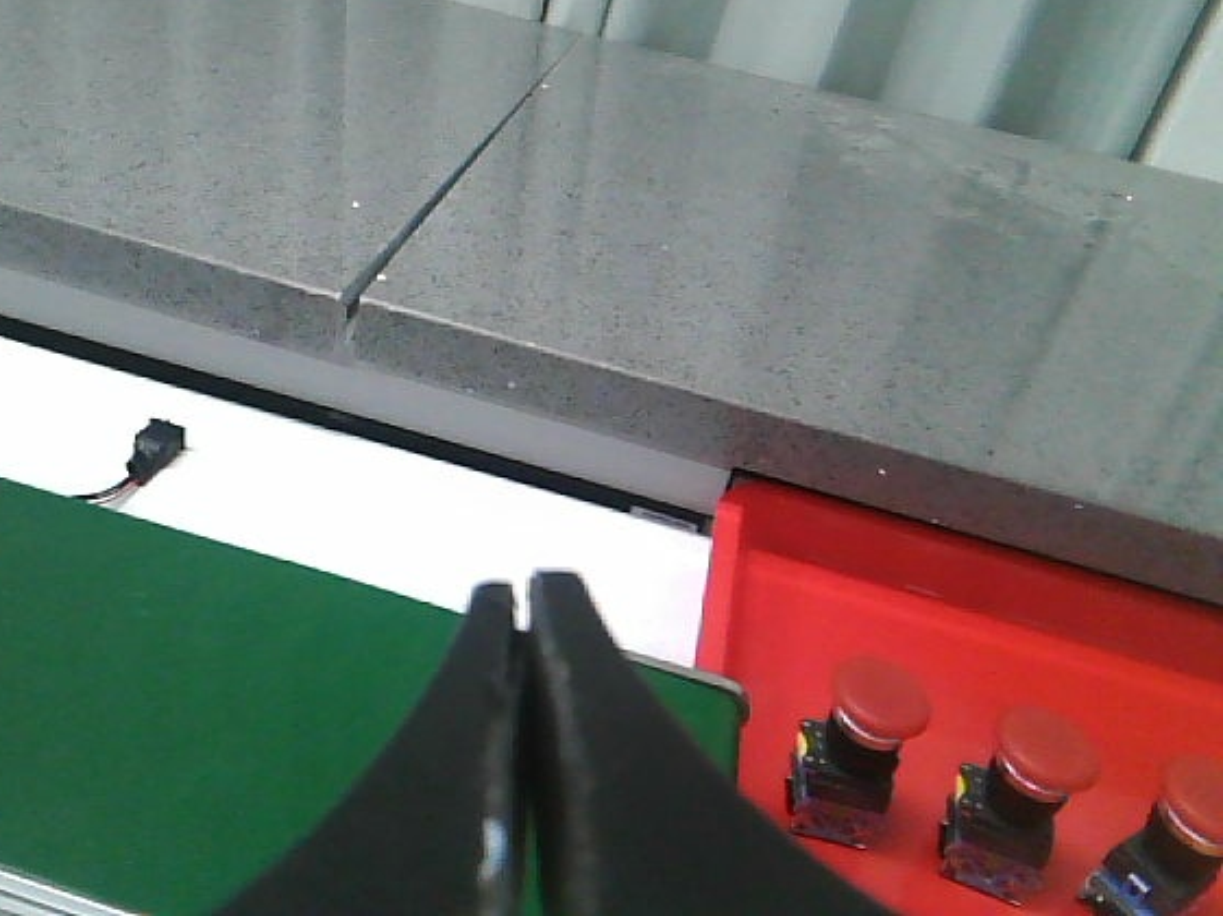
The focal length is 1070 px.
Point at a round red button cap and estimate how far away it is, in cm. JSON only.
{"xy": [881, 698], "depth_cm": 41.6}
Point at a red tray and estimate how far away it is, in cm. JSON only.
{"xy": [818, 579], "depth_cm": 58.4}
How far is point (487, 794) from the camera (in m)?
0.074
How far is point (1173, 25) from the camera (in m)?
1.003
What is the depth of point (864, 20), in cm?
108.0
